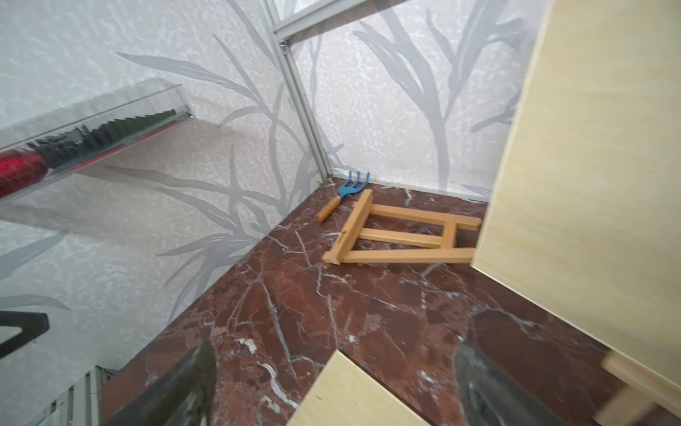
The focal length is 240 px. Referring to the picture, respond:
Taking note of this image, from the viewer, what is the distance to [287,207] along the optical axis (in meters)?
0.768

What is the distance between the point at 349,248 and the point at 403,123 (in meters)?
0.297

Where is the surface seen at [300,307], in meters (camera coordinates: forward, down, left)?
(0.445, 0.161, 0.060)

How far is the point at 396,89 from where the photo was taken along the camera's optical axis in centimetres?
51.5

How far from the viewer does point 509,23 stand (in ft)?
1.145

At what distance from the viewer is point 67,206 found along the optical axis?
1.421 feet

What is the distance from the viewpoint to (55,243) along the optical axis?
1.417ft

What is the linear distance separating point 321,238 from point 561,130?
0.446m

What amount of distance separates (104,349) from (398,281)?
631 millimetres

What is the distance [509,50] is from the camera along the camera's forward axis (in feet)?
1.203

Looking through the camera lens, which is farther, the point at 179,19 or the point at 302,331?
the point at 179,19

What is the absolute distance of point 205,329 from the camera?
0.480 metres

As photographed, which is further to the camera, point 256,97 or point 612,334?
point 256,97

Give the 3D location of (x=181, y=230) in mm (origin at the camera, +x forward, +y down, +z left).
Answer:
(571, 34, 360)

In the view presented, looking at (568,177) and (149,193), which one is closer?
(568,177)

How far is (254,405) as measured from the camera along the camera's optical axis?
1.139ft

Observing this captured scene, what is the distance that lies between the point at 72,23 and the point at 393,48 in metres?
0.553
